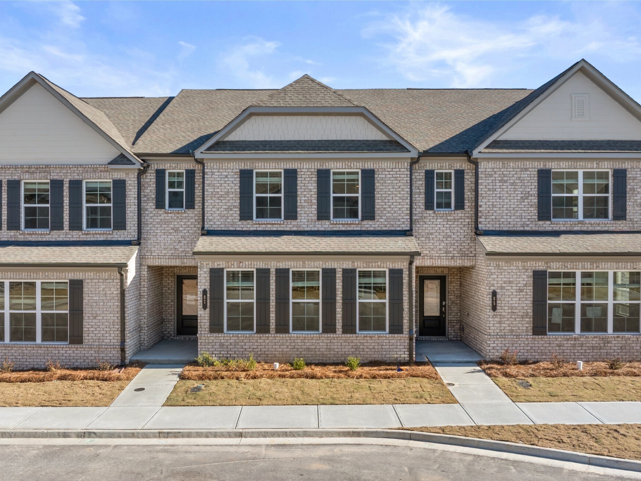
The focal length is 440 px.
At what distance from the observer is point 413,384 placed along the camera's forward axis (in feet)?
37.0

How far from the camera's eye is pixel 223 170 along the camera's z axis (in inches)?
536

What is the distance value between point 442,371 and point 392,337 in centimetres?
163

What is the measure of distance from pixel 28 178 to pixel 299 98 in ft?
29.1

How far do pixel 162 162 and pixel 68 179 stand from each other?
295 centimetres

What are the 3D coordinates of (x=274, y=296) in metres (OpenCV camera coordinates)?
(-1.38, 1.67, 12.97)

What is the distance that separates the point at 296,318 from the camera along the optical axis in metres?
13.1

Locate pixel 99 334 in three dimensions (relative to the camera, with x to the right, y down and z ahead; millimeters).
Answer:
(-6551, 2770, 12677)

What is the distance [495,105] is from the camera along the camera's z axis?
56.3 ft

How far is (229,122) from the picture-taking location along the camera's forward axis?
14.6m

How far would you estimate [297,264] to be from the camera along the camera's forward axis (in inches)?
509

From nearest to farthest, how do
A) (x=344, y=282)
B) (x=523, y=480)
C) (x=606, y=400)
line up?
(x=523, y=480), (x=606, y=400), (x=344, y=282)

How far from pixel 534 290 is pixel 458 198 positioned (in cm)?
353

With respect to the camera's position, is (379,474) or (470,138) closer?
(379,474)

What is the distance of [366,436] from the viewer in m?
8.72

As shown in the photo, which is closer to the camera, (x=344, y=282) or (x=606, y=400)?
(x=606, y=400)

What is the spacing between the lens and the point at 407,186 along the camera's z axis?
1379 centimetres

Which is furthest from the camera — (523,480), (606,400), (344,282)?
(344,282)

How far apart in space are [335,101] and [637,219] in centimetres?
1008

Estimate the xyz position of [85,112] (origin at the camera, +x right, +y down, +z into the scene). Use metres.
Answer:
(-7.56, -4.13, 13.77)

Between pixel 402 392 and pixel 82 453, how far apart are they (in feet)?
22.9

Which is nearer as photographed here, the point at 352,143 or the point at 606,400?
the point at 606,400

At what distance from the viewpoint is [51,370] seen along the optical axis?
1213cm
